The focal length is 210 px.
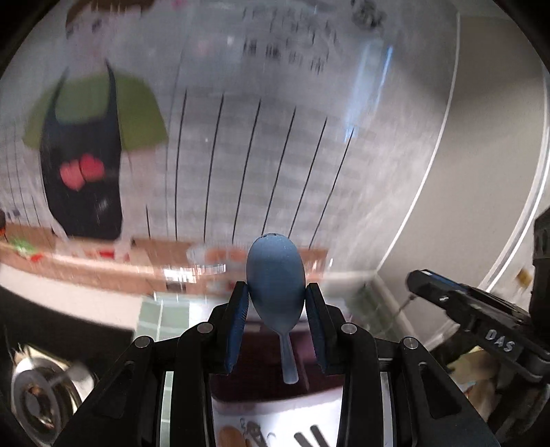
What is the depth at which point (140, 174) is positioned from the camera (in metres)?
0.209

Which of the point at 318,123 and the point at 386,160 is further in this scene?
the point at 386,160

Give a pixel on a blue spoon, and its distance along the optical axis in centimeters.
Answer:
(276, 282), 10.4 centimeters

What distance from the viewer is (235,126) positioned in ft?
0.682

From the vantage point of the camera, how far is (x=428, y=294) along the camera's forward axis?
4.85 inches

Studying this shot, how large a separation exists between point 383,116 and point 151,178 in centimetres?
31.1

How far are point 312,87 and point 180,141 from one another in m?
0.160

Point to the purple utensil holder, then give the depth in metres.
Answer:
(309, 382), 0.166 metres

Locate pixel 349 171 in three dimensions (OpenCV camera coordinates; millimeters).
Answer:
(101, -84, 270)

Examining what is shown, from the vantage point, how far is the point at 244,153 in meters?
0.228

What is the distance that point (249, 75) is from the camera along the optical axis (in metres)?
0.176

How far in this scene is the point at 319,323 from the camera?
0.079 meters

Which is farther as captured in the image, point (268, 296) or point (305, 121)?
point (305, 121)

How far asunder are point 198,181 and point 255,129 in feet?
0.295

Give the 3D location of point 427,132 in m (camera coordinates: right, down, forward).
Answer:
(0.248, -0.165, 0.252)

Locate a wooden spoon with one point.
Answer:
(230,437)

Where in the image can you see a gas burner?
(38, 389)

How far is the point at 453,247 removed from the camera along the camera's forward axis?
24.6 cm

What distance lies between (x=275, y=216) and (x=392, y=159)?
0.198 metres

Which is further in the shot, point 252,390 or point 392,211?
point 392,211

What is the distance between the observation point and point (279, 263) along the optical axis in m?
0.105
